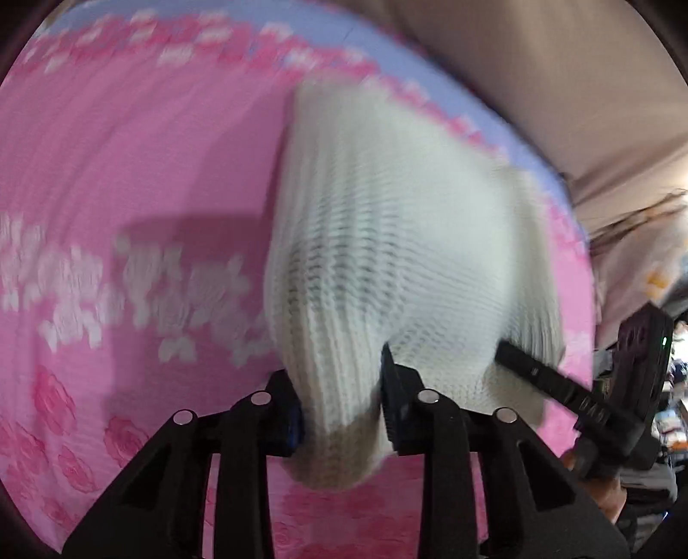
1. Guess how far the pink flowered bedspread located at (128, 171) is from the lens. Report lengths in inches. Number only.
3.9
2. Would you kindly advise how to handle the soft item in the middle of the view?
Grip it gently and lift it slowly so the knit doesn't snag or stretch.
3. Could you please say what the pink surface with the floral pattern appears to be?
It appears to be a flowered bedspread or similar cloth cover.
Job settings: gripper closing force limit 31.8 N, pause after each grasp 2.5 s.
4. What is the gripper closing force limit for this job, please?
31.8 N
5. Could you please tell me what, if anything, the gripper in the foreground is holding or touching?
Its jaws are pinching the edge of a white knitted fabric item.
